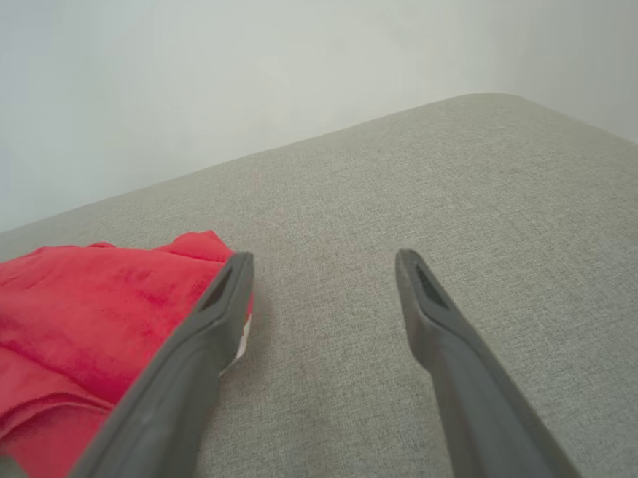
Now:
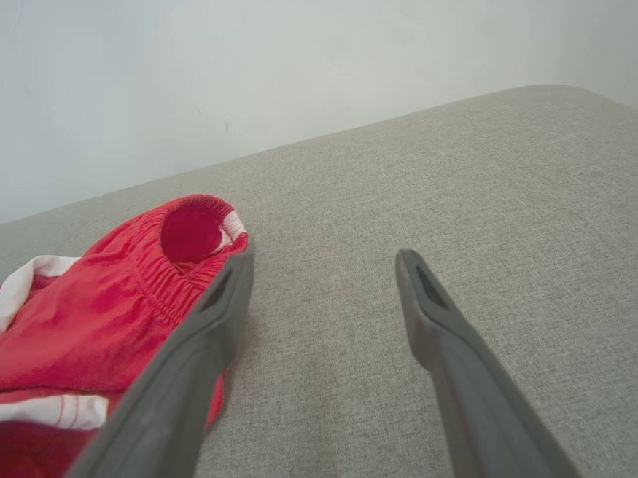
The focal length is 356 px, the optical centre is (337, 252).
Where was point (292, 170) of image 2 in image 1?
[245, 180]
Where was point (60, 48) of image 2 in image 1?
[14, 70]
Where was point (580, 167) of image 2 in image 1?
[501, 166]
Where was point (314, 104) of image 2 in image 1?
[270, 118]
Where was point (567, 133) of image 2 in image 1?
[494, 136]
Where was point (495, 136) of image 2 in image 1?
[430, 141]
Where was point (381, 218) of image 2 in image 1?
[324, 219]
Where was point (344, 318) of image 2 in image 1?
[286, 311]
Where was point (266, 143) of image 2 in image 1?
[226, 157]
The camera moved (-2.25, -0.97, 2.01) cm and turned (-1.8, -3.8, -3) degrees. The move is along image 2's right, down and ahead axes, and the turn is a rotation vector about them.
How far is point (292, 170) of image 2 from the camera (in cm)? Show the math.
Match in image 1: (245, 180)
Lens distortion: small
With the camera's turn undone = (245, 180) rotated by (1.8, 3.8, 3) degrees = (273, 165)
Parallax in x = 273 - 292 = -19 px
Pixels from centre = 273 - 337 = -64 px
Depth = (focal length · move right - pixels from centre · move ahead) / parallax = (356 · (-2.25) - (-64) · 2.01) / (-19) = (-801 - (-128.64)) / (-19) = -672.36 / (-19) = 35.4 cm
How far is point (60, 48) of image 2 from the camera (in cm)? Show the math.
Match in image 1: (14, 70)
Lens distortion: too large to triangulate
Estimated depth ≈ 50.5 cm
